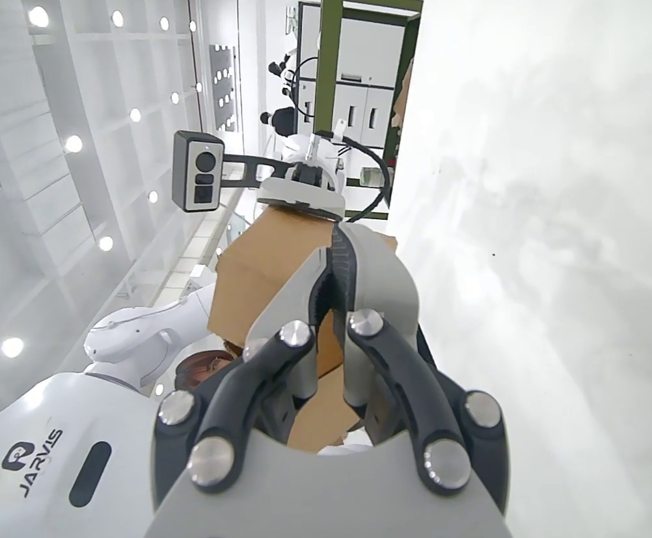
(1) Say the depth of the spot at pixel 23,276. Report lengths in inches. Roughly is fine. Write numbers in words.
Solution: one hundred forty-nine inches
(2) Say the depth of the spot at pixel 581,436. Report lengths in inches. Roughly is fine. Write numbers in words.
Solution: eight inches
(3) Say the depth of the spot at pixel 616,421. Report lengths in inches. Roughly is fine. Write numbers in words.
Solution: seven inches
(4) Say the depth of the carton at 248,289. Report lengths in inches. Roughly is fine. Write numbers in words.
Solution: six inches
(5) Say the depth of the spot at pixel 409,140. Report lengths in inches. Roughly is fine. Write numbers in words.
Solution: twenty-three inches
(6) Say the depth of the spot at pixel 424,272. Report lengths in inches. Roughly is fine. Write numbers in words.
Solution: twenty inches
